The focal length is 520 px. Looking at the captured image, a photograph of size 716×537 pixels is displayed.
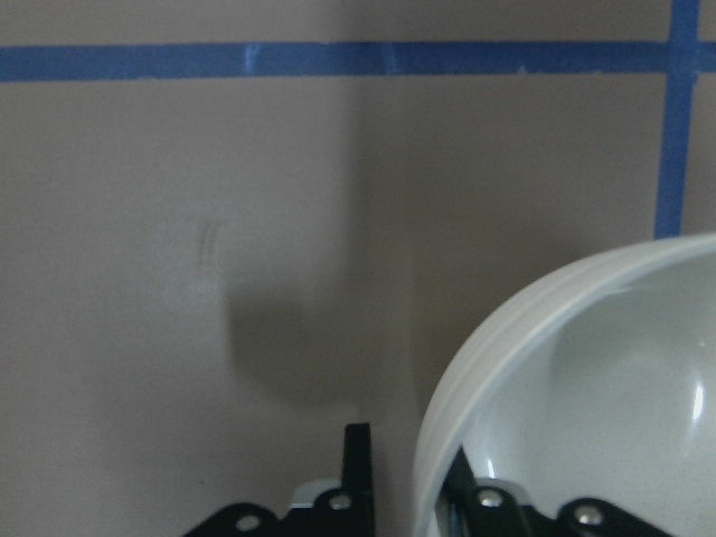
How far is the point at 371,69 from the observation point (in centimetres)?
16.0

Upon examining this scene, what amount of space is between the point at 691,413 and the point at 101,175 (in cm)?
20.8

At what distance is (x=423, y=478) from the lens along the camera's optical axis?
5.38 inches

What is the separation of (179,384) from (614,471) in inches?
5.92

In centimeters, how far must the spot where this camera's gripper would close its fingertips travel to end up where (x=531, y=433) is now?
4.6

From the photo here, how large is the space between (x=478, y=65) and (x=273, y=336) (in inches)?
4.30

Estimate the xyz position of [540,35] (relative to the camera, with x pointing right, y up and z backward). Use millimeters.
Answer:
(56, 74, -162)

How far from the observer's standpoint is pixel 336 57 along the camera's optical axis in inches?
6.21

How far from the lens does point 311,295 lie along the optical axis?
0.172 m

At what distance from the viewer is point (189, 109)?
0.157m

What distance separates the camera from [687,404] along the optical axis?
175mm

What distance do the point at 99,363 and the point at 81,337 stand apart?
0.010m

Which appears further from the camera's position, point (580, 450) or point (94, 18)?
point (580, 450)

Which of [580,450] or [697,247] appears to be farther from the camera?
[580,450]

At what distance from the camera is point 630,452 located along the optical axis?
0.177m

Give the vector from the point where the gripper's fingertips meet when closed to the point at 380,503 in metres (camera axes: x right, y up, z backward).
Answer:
(-0.005, -0.028, -0.029)

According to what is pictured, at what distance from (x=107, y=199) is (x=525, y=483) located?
164 mm

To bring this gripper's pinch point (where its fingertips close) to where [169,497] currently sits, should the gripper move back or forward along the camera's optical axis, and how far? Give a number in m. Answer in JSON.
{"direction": "forward", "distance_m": 0.019}

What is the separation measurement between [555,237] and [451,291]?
40mm

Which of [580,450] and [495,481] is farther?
[580,450]

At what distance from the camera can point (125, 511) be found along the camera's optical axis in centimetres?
17.9

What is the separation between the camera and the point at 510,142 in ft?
0.555

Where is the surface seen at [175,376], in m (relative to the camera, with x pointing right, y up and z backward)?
(-0.062, -0.035, -0.172)

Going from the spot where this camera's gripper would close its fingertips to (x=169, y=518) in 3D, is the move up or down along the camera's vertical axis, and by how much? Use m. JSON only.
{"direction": "down", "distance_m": 0.029}

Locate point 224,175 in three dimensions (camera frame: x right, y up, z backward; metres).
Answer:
(-0.043, 0.030, -0.162)
